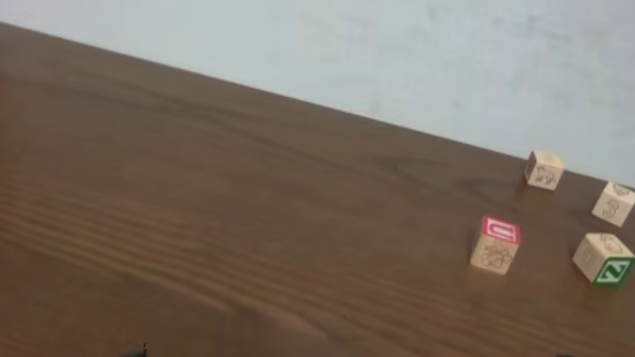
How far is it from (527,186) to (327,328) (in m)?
0.312

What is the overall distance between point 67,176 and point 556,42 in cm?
47.9

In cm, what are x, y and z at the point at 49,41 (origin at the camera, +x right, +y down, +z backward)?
(-32.5, -16.7, -66.3)

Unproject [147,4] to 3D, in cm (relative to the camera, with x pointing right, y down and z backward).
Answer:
(-19.4, -20.1, -62.4)

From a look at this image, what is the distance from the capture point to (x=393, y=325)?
34.2cm

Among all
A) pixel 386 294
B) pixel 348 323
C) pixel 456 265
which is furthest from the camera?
pixel 456 265

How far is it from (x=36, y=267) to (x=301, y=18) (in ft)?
1.236

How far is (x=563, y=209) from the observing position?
0.512 m

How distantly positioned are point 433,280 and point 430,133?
0.264 metres

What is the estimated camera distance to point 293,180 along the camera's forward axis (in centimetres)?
47.9

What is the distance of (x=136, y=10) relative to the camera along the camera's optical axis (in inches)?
24.89

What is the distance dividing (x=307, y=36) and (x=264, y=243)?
28.9 centimetres

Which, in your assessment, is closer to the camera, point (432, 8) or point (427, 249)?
point (427, 249)

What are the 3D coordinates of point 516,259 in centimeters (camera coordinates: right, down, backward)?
(16.7, 6.8, -42.9)

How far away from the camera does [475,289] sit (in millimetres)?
385

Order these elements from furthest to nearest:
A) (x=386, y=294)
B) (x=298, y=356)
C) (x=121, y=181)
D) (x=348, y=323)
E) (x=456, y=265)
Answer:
(x=121, y=181), (x=456, y=265), (x=386, y=294), (x=348, y=323), (x=298, y=356)

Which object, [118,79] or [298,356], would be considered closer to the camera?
[298,356]

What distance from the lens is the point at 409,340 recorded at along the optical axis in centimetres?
33.4

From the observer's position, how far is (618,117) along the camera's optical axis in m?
0.550

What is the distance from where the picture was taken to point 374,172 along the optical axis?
51.5 cm

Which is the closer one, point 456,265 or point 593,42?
point 456,265

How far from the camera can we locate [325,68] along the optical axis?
60.9 centimetres

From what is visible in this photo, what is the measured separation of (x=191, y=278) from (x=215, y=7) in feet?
1.196
